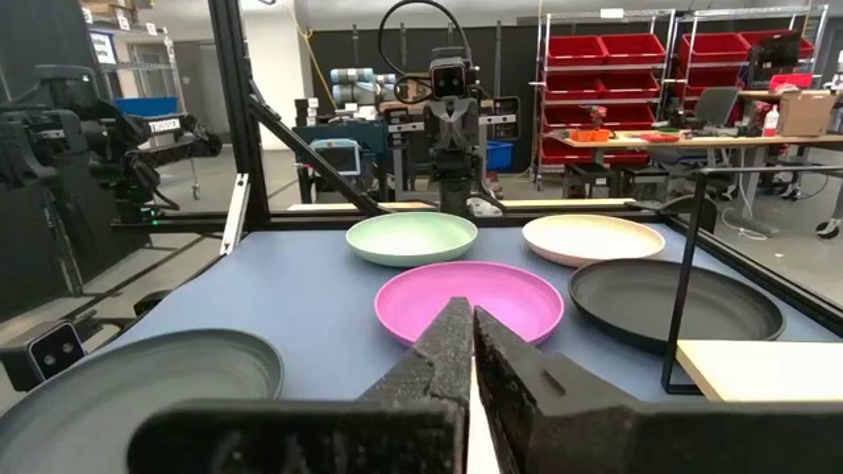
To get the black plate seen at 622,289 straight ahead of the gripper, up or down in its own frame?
down
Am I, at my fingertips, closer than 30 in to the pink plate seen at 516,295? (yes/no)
Yes.
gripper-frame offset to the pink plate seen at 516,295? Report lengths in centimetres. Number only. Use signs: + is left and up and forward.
[-9.2, -16.7, 32.2]
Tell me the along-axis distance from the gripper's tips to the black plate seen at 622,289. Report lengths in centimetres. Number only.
33.1
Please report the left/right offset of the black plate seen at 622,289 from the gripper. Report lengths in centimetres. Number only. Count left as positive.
-21.2
